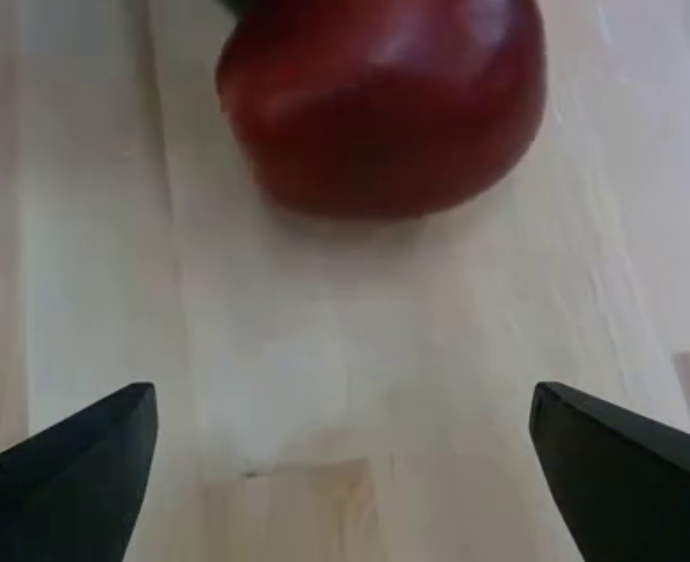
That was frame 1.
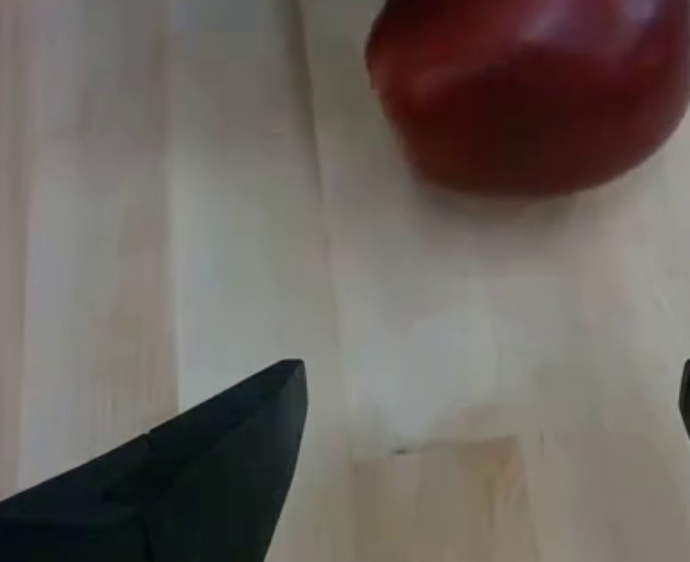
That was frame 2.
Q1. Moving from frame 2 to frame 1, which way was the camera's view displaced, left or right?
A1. Right.

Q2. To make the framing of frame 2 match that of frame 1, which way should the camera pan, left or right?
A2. Right.

